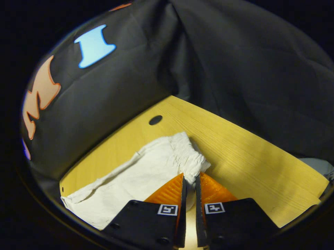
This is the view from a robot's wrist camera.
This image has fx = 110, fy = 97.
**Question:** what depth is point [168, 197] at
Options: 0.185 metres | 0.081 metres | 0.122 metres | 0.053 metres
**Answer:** 0.081 metres

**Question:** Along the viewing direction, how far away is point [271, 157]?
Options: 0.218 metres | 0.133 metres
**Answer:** 0.133 metres

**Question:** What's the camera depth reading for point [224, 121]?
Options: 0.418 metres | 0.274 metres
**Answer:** 0.274 metres

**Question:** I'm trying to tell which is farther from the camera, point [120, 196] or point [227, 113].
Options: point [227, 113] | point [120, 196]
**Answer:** point [227, 113]

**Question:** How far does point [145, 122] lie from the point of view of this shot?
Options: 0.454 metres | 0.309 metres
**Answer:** 0.454 metres

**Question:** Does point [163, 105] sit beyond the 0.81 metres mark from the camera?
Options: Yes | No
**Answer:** No

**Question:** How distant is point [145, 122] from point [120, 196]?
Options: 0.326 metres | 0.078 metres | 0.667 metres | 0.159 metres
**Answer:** 0.326 metres

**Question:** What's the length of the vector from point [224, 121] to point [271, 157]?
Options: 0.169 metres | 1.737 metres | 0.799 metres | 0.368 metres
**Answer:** 0.169 metres

